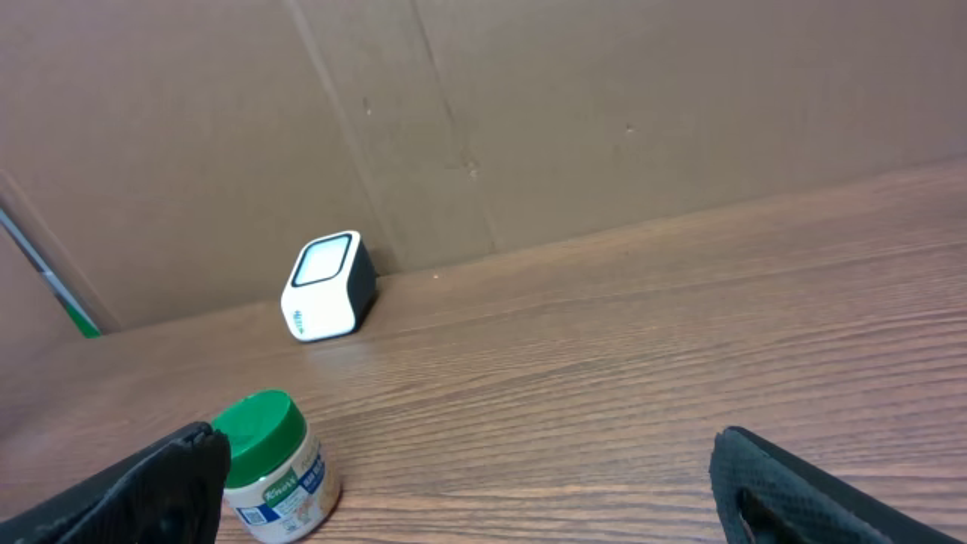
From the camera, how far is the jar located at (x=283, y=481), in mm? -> 306 millimetres
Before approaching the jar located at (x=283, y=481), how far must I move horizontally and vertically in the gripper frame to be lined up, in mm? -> Left by 124 millimetres, down by 177 millimetres
